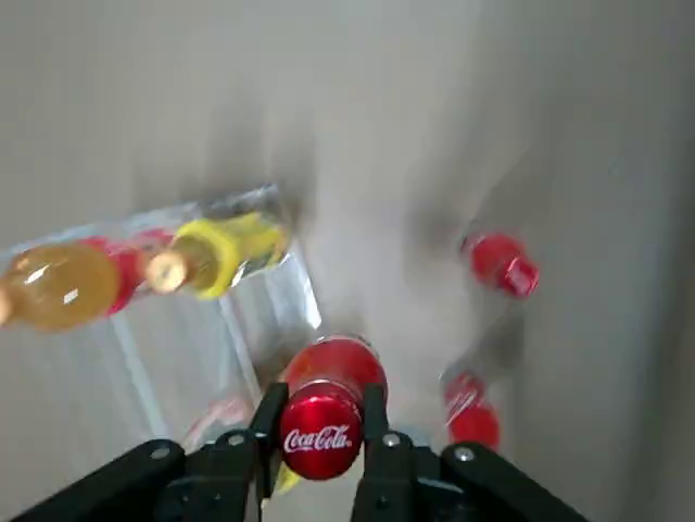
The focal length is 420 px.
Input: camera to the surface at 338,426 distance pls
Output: 126 mm
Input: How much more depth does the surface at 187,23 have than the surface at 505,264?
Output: 138 mm
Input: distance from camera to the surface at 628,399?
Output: 504 mm
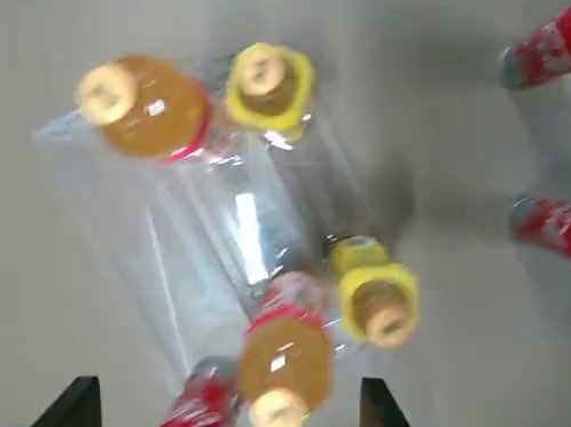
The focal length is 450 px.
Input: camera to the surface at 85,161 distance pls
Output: 536 mm
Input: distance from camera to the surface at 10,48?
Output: 528 mm
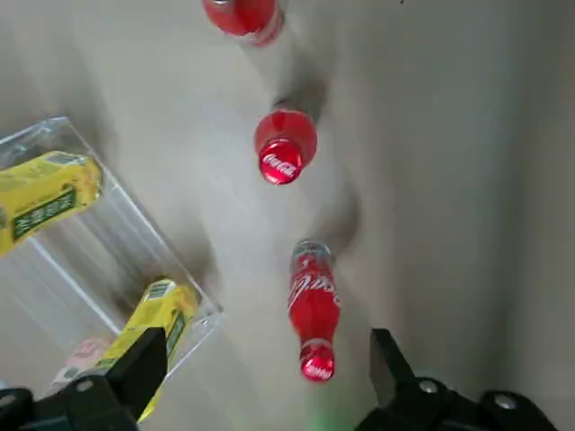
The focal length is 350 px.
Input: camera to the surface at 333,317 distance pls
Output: 327 mm
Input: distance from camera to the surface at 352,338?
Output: 496 mm
